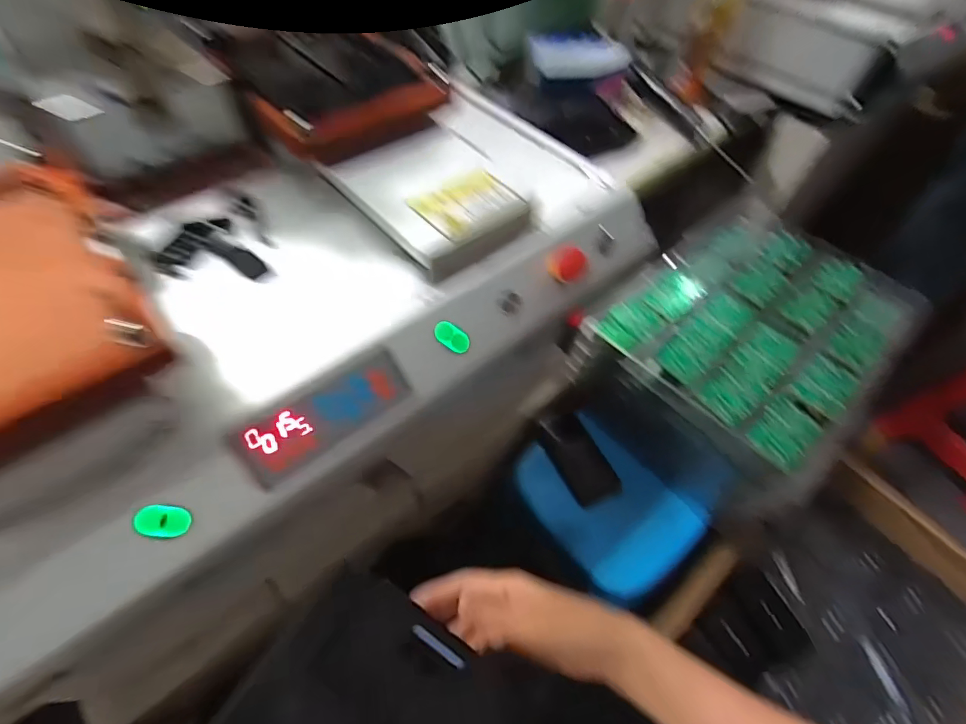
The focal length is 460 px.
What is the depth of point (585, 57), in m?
0.760
